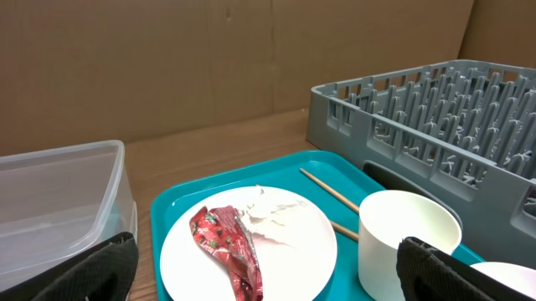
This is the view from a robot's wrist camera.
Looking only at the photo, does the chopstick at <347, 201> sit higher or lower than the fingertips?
higher

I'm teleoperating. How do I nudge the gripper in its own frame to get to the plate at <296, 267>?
3.0 cm to the right, then 16.0 cm down, then 12.8 cm forward

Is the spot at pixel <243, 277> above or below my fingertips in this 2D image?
below

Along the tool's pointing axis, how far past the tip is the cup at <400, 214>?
13.8 cm

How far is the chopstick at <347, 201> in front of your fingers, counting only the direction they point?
23.1 cm

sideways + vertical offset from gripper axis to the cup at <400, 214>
12.8 cm to the right, then 9.8 cm down

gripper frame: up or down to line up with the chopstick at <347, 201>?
down

